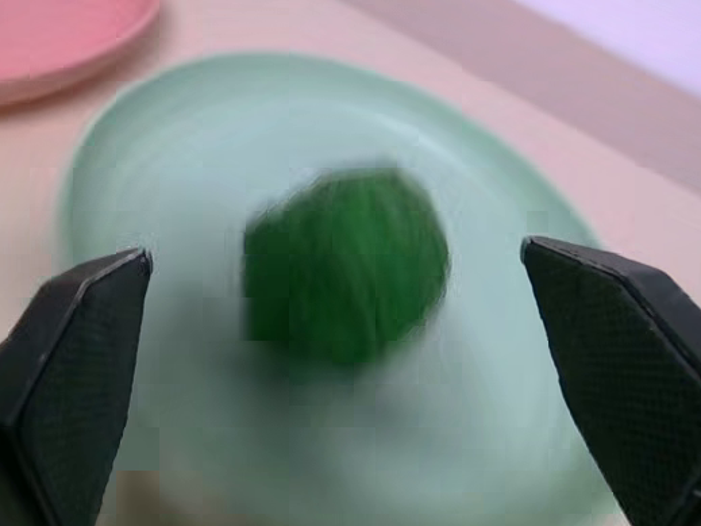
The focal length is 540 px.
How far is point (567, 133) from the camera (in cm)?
31.8
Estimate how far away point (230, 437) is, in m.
0.128
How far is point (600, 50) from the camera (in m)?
0.487
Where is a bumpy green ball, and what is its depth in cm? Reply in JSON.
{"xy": [347, 265], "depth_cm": 12.2}
